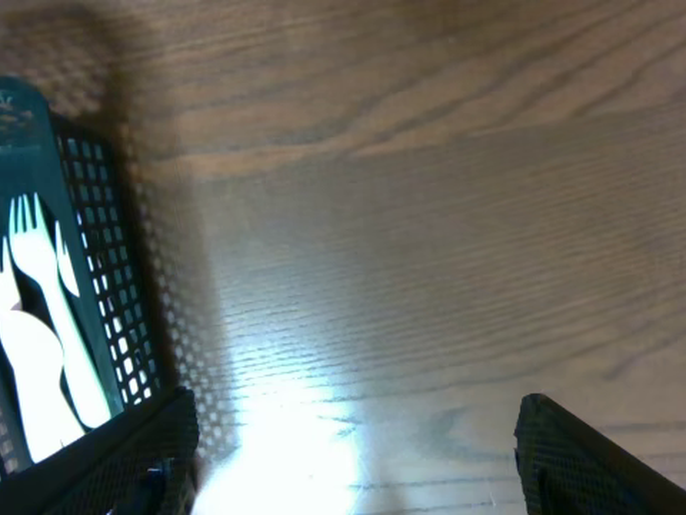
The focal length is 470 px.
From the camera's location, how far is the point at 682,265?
30.3 cm

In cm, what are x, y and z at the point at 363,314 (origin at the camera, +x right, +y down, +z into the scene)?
(1.4, 3.8, 31.2)

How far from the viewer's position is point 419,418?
1.057 ft

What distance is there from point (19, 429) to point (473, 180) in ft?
1.121

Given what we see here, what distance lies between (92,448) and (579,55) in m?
0.325

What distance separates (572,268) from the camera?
0.305 metres

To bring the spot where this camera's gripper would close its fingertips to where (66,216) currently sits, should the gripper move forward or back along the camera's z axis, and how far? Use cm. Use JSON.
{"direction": "forward", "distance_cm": 12.3}

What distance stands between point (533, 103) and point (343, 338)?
0.196 m

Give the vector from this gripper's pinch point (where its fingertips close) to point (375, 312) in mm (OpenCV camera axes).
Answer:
(20, 2, 217)

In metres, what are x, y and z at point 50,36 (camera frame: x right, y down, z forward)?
(-0.181, -0.137, 0.289)

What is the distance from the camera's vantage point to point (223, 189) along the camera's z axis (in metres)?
0.301

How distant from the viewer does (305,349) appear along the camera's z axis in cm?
31.6

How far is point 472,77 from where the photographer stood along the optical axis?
288mm

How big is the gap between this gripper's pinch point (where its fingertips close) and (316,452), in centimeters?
25.5

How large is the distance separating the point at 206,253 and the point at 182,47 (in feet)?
0.426

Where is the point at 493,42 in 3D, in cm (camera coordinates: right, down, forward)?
(9.4, -13.4, 28.5)

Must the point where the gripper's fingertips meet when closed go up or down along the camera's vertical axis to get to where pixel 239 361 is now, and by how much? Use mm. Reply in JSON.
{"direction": "down", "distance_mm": 36}

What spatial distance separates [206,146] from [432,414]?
235 mm

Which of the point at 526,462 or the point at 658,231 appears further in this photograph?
the point at 658,231

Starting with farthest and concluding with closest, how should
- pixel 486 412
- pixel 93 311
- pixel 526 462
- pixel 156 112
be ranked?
pixel 486 412
pixel 156 112
pixel 93 311
pixel 526 462

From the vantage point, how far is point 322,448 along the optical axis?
0.326 meters

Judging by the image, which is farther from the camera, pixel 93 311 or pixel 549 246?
pixel 549 246

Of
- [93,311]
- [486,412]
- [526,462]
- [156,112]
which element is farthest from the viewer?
[486,412]

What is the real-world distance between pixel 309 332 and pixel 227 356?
0.191 ft

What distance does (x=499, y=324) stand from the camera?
311 mm

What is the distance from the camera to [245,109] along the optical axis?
0.963 feet
